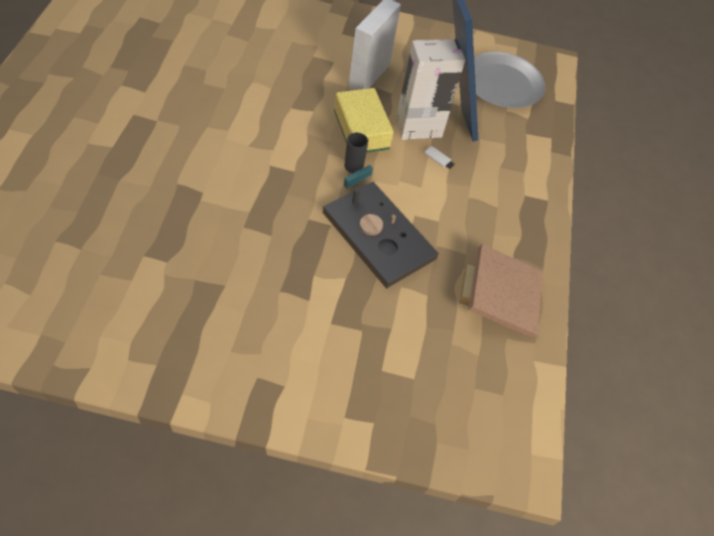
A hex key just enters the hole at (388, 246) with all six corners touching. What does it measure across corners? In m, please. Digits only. 0.029
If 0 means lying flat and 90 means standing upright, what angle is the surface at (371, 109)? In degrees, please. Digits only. 0
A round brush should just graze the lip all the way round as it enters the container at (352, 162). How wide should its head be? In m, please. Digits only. 0.030
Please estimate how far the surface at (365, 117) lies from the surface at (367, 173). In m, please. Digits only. 0.096
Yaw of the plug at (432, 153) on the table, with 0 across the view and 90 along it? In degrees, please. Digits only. 42
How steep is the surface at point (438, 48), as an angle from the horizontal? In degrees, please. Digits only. 0
